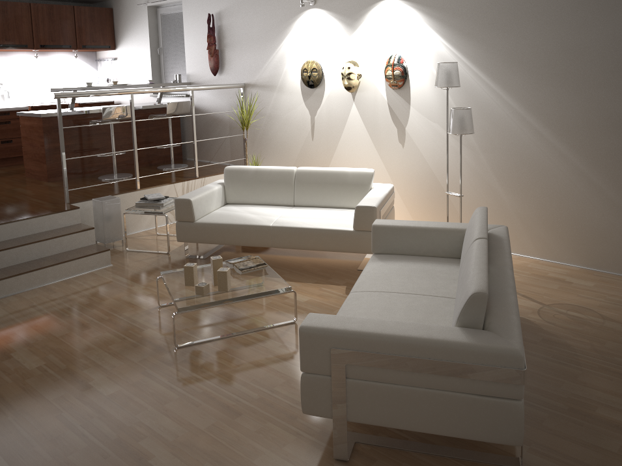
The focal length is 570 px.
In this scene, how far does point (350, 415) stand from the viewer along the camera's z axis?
98.8 inches

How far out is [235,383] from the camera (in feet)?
10.5

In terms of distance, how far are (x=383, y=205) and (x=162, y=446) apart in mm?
2638

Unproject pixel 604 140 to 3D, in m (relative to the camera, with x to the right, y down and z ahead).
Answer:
(2.23, -0.70, 4.27)

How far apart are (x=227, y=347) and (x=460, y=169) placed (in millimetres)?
2253

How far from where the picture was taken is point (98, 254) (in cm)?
498

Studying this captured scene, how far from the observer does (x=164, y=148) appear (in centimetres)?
713

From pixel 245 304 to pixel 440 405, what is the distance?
6.79 ft

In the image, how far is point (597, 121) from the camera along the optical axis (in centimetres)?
426

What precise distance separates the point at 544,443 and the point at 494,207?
2691mm

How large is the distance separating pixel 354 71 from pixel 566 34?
6.69 feet

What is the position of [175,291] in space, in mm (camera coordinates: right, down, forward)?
(-870, 369, 3782)

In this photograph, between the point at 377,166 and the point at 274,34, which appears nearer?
the point at 377,166

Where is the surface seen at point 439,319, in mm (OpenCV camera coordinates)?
(632, 420, 2907)

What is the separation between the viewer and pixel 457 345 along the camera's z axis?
7.52 feet

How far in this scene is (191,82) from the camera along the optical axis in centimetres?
747

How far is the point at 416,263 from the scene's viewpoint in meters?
3.69

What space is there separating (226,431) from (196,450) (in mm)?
172

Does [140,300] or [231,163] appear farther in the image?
[231,163]

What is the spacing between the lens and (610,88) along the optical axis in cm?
413

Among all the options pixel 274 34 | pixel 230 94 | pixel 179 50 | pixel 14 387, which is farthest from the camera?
pixel 179 50

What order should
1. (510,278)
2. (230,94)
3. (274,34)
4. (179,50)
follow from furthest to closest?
(179,50) → (230,94) → (274,34) → (510,278)

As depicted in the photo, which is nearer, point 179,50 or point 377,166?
point 377,166
